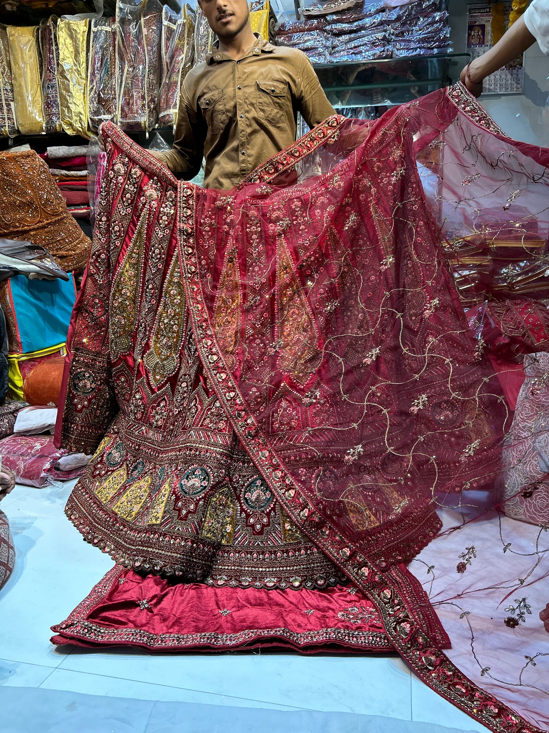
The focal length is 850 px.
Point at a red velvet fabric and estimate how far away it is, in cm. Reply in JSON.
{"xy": [222, 616], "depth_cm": 188.3}
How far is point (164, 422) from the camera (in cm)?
223.0
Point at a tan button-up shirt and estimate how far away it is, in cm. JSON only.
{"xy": [242, 112], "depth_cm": 235.8}
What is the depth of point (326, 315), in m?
2.11
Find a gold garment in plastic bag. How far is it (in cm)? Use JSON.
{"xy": [73, 75], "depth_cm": 372.6}
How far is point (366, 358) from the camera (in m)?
2.05
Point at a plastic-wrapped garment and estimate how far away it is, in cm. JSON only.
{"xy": [151, 60], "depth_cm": 355.9}
